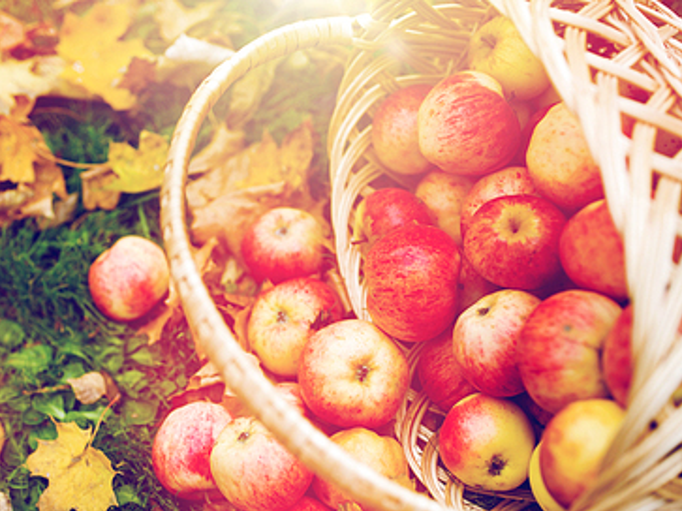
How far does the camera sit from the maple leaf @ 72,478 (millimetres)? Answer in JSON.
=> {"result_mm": 453}
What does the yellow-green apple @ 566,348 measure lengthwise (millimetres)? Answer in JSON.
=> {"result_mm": 67}
